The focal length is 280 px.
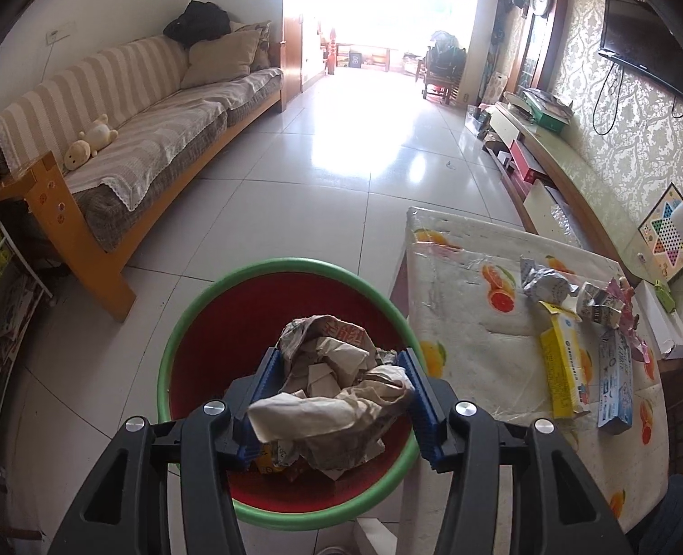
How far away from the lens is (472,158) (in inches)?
61.54

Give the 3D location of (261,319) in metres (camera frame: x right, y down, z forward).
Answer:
(-0.090, 0.047, 0.303)

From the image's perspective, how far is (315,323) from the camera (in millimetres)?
97

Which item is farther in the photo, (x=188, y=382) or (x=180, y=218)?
(x=180, y=218)

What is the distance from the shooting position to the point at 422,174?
4.323 ft

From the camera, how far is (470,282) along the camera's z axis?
0.318 meters

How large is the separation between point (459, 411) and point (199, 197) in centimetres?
127.9

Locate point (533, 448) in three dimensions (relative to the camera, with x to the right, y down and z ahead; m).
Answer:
(0.052, 0.046, 0.052)

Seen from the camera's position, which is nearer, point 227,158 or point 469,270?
point 469,270

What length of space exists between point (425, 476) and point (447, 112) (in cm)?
282.6

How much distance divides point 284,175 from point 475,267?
108.4 centimetres

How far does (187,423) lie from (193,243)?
0.997 m

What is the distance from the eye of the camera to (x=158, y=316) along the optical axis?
71.7 centimetres

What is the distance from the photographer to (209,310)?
9.82 inches

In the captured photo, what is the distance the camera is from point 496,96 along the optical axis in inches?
75.68

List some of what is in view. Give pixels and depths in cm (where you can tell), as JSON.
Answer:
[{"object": "crumpled brown paper wad", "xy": [336, 390]}, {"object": "sofa", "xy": [159, 130], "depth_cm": 73.3}, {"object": "blue box", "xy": [615, 385]}, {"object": "yellow box", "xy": [563, 367], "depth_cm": 21.7}, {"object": "orange-print cloth", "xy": [468, 335], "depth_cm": 27.1}]

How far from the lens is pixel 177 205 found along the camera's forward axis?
1.047 m

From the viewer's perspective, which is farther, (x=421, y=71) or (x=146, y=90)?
(x=421, y=71)
